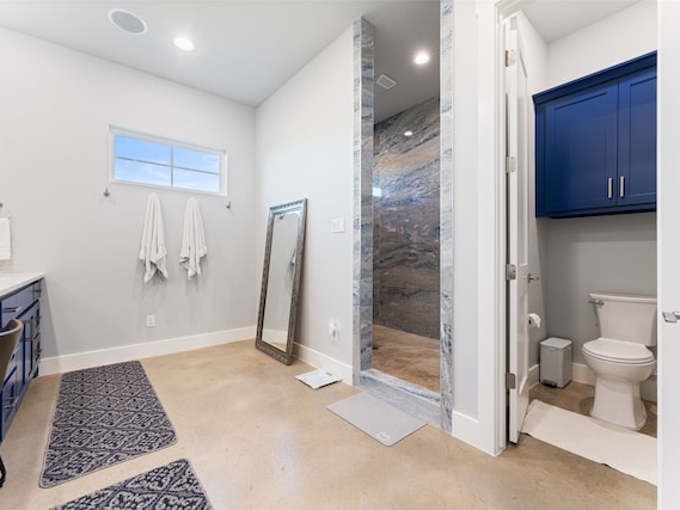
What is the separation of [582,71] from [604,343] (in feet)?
7.02

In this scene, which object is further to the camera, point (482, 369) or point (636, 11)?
point (636, 11)

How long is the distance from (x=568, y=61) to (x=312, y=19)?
7.01 ft

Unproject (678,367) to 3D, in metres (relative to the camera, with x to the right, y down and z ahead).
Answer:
(1.03, 0.34, 0.96)

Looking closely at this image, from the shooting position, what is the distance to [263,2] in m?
2.32

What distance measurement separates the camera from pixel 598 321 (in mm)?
2457

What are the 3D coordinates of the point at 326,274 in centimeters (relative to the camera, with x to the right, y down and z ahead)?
(-12, 17, 283)

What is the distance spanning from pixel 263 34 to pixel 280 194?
1.44 metres

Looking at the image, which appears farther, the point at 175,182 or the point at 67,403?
the point at 175,182

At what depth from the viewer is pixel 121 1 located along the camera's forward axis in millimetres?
2281

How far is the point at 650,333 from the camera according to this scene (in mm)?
2191

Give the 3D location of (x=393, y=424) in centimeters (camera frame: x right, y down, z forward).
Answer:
(33, 105, 195)

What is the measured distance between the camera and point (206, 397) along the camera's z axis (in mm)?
2316

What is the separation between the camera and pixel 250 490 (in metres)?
1.41

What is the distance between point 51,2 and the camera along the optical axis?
2307mm

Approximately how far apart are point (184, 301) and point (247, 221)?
116cm

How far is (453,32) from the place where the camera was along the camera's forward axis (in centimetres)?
184

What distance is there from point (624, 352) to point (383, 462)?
1.72 m

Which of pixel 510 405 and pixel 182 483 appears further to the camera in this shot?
pixel 510 405

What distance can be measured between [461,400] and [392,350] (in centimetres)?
152

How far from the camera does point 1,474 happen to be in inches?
57.3

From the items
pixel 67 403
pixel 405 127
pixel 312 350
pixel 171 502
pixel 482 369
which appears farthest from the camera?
pixel 405 127

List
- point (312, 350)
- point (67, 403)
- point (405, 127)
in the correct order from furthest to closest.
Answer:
point (405, 127), point (312, 350), point (67, 403)
